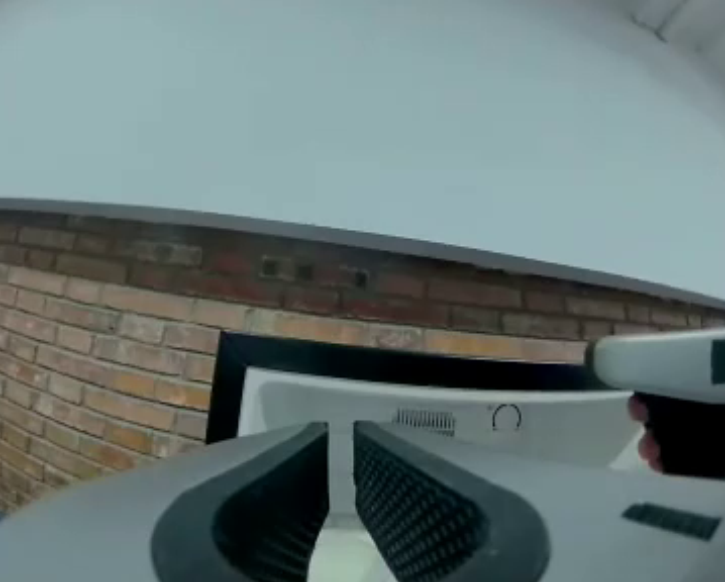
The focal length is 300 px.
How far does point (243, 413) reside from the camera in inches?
7.04

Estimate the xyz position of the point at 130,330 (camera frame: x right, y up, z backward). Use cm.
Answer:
(-49.5, -8.9, -55.1)

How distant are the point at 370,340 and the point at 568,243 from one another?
1.486 ft

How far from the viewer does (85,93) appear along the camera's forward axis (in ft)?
1.584

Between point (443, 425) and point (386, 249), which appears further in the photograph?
point (386, 249)

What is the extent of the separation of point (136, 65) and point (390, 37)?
61.9cm

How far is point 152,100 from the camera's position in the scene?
0.500 metres

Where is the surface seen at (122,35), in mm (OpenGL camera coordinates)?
(-636, 683, -518)

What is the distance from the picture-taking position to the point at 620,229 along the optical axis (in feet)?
1.931

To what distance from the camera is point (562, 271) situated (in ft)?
1.893

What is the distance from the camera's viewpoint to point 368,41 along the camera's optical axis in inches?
23.02

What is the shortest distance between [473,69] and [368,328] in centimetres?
65.3

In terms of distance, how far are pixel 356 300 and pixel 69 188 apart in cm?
64.8

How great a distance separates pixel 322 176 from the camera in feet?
1.686

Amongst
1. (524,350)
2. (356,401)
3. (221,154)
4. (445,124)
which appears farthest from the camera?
(524,350)

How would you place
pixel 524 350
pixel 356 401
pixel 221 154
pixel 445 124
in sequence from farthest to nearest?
pixel 524 350, pixel 445 124, pixel 221 154, pixel 356 401

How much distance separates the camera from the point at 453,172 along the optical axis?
0.548m

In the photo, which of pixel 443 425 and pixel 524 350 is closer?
pixel 443 425

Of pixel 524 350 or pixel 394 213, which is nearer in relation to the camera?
pixel 394 213

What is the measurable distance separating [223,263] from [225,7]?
0.686 metres

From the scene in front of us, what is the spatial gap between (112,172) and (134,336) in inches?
13.49

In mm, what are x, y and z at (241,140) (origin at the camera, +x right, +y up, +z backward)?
(-226, 283, -508)

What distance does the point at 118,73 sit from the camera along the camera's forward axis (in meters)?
0.500
